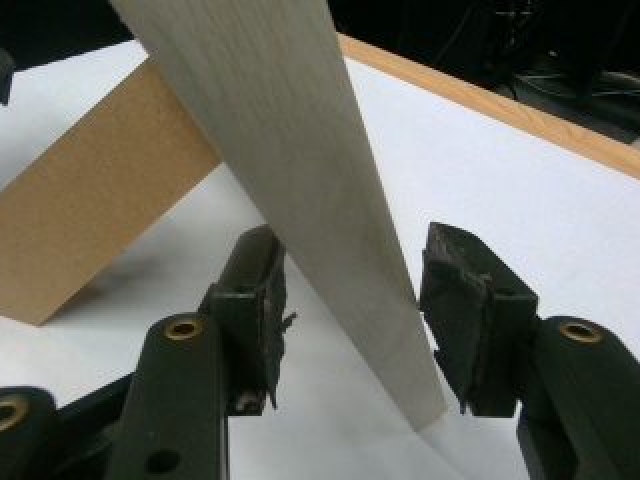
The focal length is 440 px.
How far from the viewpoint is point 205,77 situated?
6.5 cm

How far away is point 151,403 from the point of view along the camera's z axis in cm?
5.5

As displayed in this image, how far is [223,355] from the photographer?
6.6 centimetres

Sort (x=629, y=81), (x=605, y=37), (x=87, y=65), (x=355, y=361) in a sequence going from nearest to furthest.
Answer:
(x=355, y=361), (x=87, y=65), (x=605, y=37), (x=629, y=81)

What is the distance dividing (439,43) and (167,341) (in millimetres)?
1537

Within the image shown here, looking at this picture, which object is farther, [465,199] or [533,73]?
[533,73]

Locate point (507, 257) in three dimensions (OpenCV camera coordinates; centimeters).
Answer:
(11.4, 1.0, 26.8)

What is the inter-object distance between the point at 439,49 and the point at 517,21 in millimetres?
381

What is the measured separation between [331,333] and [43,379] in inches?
5.60

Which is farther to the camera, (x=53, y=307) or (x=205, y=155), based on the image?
(x=53, y=307)

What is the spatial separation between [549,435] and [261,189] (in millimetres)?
60

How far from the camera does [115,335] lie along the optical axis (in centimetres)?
22.3

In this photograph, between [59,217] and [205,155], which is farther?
[59,217]

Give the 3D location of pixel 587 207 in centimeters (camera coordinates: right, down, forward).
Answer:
(18.4, -2.3, 30.3)

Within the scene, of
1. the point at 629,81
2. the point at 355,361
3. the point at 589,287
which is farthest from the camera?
the point at 629,81

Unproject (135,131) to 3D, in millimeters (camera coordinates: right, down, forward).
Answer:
(-70, -41, 163)

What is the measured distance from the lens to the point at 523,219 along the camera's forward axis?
293 mm

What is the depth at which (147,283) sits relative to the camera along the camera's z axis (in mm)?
248

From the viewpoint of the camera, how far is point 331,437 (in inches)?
7.49

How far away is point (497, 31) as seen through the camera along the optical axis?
5.019 feet

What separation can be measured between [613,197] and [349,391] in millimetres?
244

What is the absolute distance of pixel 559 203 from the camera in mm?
306

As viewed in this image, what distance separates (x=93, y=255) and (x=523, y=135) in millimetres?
337
